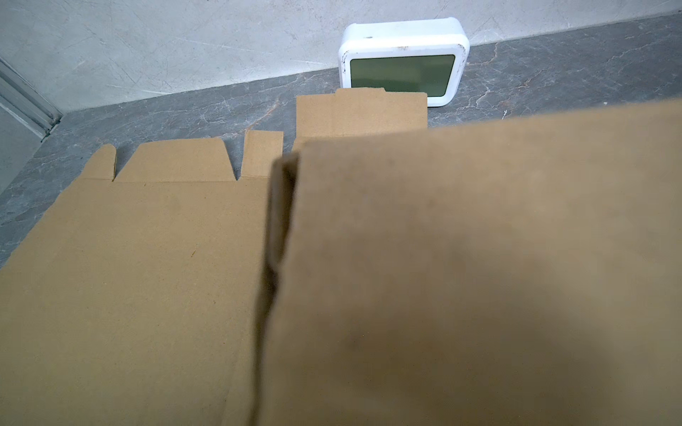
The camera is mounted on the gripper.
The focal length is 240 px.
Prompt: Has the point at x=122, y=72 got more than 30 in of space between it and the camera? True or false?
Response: False

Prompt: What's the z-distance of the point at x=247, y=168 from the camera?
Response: Around 26.2 cm

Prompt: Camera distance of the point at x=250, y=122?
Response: Around 31.8 cm

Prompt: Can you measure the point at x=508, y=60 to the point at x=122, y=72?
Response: Around 58.5 cm

